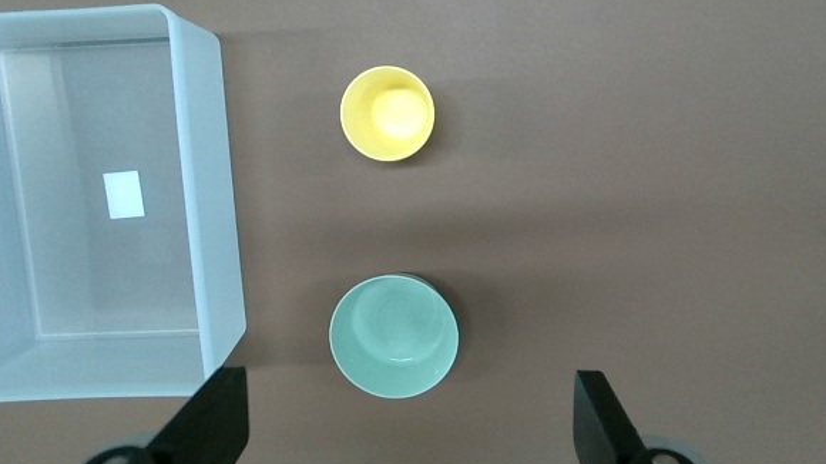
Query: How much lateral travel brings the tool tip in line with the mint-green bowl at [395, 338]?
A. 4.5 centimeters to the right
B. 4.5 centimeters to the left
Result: B
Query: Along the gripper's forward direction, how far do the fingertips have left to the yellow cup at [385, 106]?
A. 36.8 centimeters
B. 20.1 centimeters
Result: A
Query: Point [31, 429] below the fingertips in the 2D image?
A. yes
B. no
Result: A
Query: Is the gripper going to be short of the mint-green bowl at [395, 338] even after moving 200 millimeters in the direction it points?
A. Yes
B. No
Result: A
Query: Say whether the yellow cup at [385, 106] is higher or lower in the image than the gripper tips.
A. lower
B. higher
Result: B
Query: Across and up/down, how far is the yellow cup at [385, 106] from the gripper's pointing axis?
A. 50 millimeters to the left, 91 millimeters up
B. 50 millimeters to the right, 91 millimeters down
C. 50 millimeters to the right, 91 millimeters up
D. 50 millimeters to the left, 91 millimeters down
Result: A
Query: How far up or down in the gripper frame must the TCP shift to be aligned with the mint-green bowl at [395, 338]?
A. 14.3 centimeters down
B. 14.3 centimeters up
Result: A
